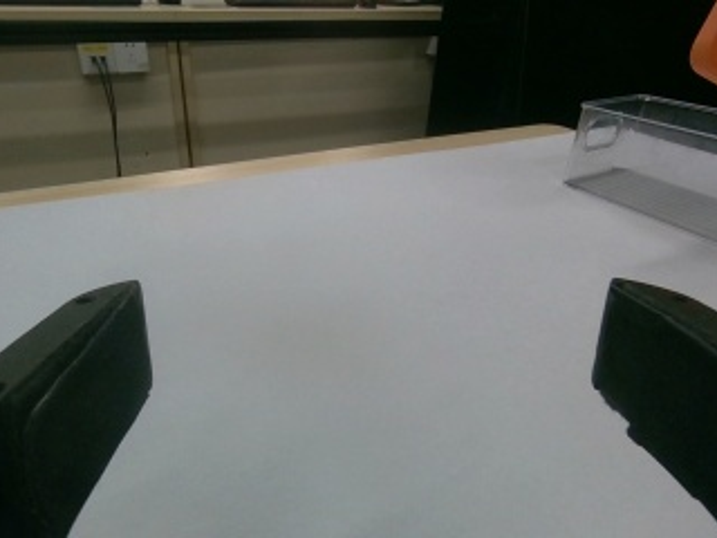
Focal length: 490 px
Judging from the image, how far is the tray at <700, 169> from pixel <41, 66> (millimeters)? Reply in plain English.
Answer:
The distance from the tray at <700, 169> to pixel <41, 66> is 1383 millimeters.
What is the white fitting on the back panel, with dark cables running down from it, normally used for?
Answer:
It is a power socket, used to supply electricity to plugged-in devices.
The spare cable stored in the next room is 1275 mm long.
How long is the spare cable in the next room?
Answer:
The spare cable is 1275 mm long.
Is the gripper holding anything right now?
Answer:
No, the gripper is open and there is nothing between its fingers.
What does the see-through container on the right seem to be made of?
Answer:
Clear plastic
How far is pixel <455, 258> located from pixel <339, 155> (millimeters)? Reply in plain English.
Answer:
The distance of pixel <455, 258> from pixel <339, 155> is about 276 millimeters.
